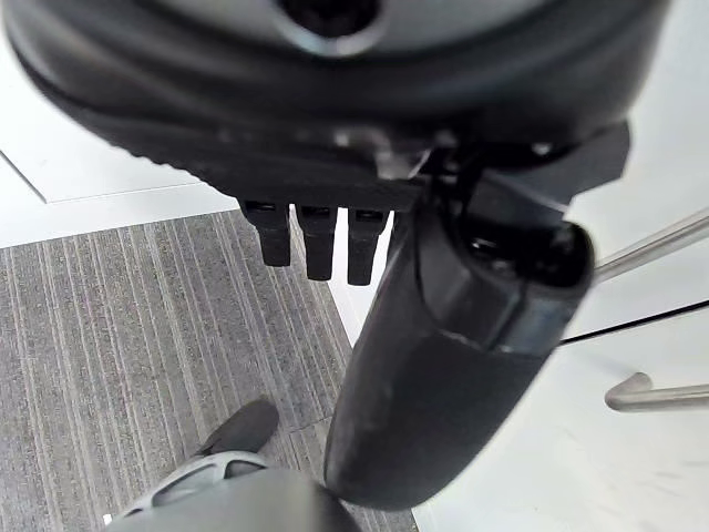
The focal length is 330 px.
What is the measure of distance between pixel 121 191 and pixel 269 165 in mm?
635

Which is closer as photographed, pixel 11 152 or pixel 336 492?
pixel 336 492

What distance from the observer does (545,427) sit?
24.1 centimetres

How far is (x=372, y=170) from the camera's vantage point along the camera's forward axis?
62mm

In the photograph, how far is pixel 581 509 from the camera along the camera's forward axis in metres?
0.23

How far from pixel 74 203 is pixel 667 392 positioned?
736 mm

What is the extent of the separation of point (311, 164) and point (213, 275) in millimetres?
647

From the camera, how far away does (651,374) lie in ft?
0.53

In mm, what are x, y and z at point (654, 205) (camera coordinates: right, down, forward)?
(114, -30, 135)

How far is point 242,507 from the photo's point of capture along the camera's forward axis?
134 mm

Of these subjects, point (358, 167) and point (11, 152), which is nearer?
point (358, 167)

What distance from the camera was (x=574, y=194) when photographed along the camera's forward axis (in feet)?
0.17

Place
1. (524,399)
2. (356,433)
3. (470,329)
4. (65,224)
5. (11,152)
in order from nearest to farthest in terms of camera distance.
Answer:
(470,329) → (356,433) → (524,399) → (11,152) → (65,224)

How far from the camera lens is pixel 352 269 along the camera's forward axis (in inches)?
6.18

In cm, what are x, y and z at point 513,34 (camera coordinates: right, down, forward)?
(1.7, -2.9, 4.0)

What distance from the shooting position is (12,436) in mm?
489

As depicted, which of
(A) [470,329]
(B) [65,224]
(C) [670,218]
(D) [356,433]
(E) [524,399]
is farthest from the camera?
(B) [65,224]

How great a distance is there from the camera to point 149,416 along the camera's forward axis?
0.54 meters

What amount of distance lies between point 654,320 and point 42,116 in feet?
2.00

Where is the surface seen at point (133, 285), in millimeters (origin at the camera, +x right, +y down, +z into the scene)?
(-421, 11, 600)

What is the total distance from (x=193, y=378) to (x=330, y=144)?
0.63 m

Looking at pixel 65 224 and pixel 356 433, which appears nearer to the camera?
pixel 356 433

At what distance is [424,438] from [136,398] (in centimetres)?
63.7
